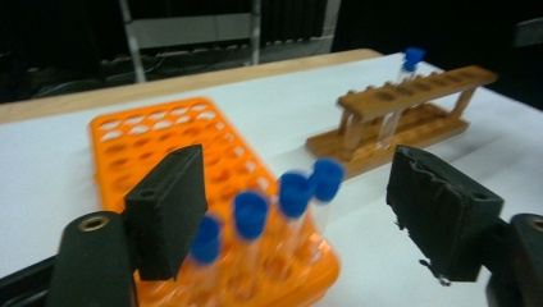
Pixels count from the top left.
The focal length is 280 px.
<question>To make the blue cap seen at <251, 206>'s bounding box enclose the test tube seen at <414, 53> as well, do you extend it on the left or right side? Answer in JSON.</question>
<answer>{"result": "right"}</answer>
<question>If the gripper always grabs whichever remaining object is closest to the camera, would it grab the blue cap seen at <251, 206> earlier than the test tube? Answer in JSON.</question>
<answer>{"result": "yes"}</answer>
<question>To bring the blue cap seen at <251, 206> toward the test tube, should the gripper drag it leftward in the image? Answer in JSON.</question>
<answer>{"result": "no"}</answer>
